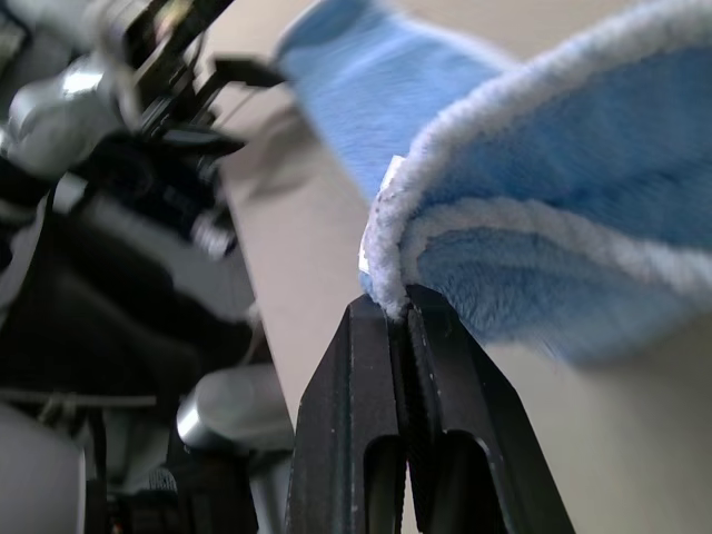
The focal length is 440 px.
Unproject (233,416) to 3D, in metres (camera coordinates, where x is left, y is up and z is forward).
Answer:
(0.122, -0.155, 0.453)

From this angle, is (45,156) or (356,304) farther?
(45,156)

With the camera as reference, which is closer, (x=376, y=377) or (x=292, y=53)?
(x=376, y=377)

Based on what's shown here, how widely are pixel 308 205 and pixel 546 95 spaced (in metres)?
0.252

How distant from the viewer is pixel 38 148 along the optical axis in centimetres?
33.6

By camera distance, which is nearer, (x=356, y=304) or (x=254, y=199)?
(x=356, y=304)

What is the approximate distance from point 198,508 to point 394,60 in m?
0.392

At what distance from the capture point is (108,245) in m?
0.939

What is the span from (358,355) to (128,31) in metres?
0.338

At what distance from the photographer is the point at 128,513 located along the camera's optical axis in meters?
0.322

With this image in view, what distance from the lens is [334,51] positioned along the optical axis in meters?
0.346

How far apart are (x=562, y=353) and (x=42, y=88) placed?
1.279 ft

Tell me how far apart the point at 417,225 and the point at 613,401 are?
12.1 cm

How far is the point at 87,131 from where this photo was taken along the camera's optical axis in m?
0.341

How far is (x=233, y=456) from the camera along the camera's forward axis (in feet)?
1.424

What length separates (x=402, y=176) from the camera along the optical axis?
76 mm

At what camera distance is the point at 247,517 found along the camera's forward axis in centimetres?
39.5

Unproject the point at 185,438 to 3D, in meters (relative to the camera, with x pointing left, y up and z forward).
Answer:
(0.167, -0.174, 0.441)

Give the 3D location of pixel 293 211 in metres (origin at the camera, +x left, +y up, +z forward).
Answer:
(0.042, 0.040, 0.320)

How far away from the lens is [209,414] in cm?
44.5

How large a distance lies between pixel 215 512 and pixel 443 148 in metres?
0.407
